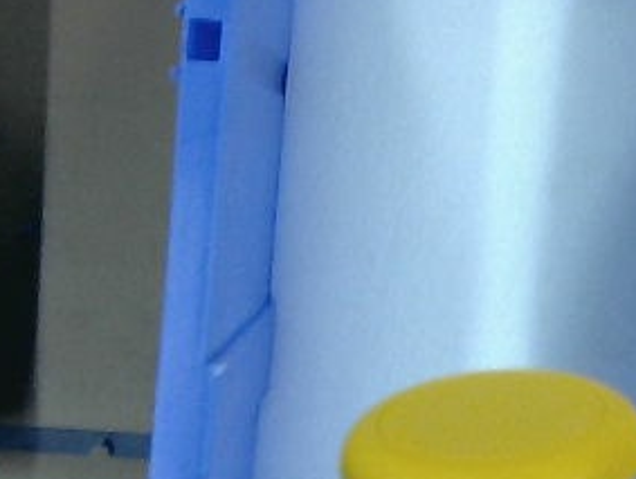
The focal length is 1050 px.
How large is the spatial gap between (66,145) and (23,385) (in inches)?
3.65

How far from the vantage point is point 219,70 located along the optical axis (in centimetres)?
26.0

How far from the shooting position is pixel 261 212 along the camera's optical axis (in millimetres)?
339

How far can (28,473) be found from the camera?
1.366 feet

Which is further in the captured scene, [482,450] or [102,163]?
[102,163]

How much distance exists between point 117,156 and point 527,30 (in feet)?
0.525

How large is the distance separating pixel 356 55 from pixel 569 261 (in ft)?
0.344

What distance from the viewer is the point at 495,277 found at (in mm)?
366

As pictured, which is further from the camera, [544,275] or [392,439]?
[544,275]

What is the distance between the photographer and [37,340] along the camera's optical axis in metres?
0.412

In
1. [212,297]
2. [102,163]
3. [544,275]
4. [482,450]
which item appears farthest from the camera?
[102,163]

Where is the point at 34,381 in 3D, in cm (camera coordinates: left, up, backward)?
(10.6, -5.4, -41.4)

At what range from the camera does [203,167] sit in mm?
262

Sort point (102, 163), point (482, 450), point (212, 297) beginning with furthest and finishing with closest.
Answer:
point (102, 163), point (212, 297), point (482, 450)

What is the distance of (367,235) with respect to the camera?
36.9cm

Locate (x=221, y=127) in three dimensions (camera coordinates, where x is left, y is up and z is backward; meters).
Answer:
(0.023, 0.028, -0.261)

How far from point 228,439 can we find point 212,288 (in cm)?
6.3

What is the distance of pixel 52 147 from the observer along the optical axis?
407 mm

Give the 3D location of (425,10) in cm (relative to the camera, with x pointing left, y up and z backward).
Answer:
(-3.8, 8.0, -36.3)

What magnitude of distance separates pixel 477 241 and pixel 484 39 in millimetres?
71

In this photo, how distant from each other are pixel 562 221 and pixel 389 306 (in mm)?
68

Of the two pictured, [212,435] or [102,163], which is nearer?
[212,435]

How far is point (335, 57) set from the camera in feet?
1.201
